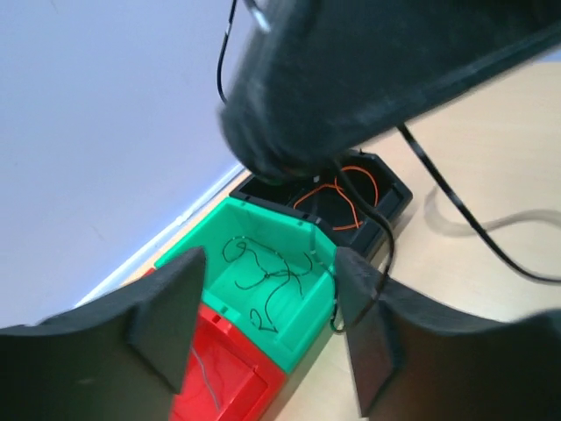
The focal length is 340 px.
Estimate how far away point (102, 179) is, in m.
0.490
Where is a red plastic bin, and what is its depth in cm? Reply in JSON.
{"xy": [246, 381], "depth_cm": 28.0}
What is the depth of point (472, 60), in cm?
6.3
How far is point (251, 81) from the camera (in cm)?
5.0
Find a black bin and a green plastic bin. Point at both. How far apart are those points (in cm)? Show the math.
Black bin: pixel (334, 217), depth ≈ 45.0 cm
Green plastic bin: pixel (281, 306), depth ≈ 37.3 cm
Difference across the image ≈ 11.9 cm
Depth difference = 45.0 − 37.3 = 7.7 cm
Straight-line distance = √(difference across the image² + depth difference²) = √(11.9² + 7.7²) = 14.2 cm
